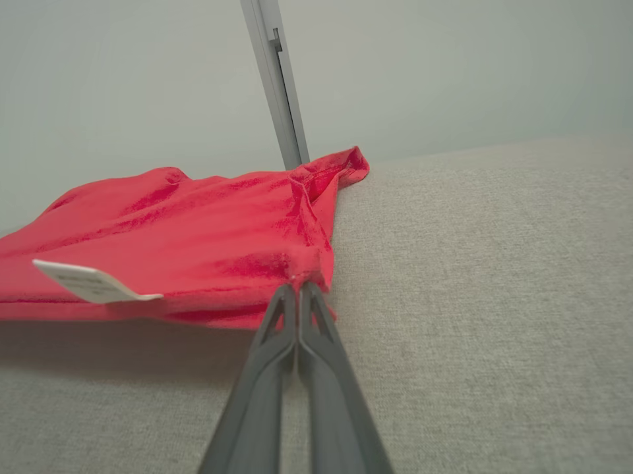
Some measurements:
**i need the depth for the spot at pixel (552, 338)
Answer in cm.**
15.8 centimetres.

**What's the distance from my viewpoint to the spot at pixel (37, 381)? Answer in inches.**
7.1 inches.

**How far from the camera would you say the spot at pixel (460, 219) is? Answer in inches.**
9.8 inches.

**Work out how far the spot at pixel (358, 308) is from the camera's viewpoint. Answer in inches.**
7.5 inches.

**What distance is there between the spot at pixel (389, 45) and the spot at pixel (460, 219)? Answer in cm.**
44.5 centimetres.

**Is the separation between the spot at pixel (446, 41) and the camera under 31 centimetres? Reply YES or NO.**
NO.

